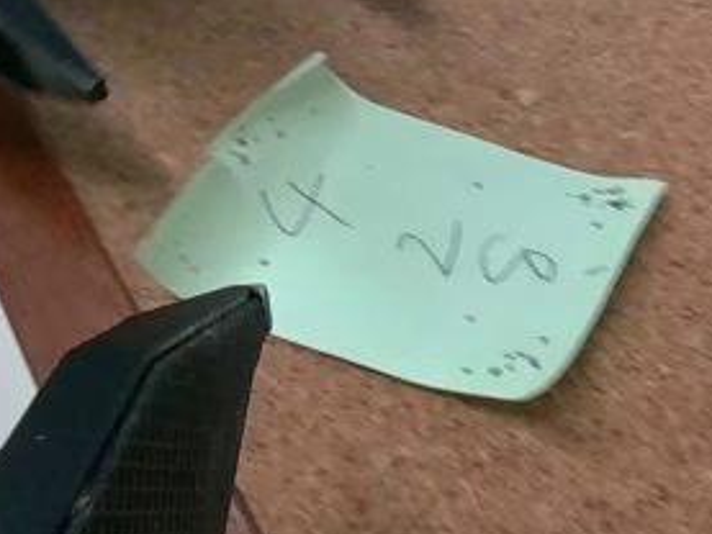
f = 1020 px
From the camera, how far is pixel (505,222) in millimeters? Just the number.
165
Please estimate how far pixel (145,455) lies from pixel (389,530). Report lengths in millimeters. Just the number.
65
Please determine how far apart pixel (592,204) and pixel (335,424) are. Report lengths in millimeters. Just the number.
56
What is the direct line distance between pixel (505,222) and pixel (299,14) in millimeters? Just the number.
75
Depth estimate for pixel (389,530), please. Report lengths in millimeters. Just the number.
134
